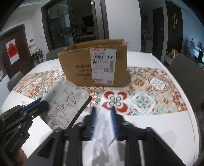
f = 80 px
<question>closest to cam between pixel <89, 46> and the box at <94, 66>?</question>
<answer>The box at <94, 66>.</answer>
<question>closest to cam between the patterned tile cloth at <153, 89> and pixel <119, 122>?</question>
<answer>Pixel <119, 122>.</answer>
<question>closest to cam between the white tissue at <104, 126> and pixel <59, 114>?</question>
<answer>Pixel <59, 114>.</answer>
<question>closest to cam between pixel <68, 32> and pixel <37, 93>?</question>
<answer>Pixel <37, 93>.</answer>
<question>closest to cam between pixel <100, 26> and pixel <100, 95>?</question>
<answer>Pixel <100, 95>.</answer>
